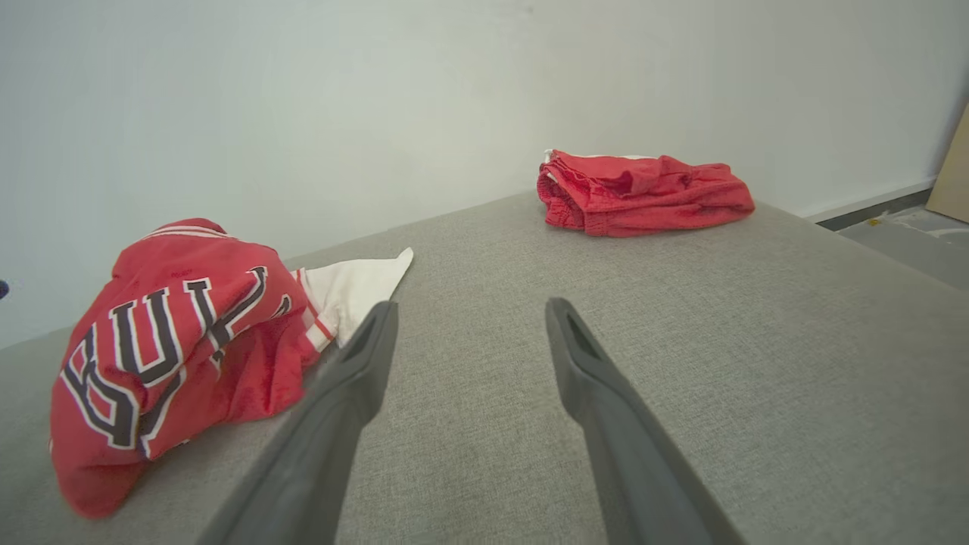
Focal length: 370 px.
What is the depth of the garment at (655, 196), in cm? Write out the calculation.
Actual size ≈ 18.7 cm
Endpoints: (538, 190), (752, 202)
Apparent size = √((752 − 538)² + (202 − 190)²) = 214 px
Distance = focal length × actual size ÷ apparent size = 370 × 18.7 ÷ 214 = 32.3 cm
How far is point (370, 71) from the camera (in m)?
0.528
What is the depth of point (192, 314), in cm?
18.7
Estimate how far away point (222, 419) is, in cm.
21.1
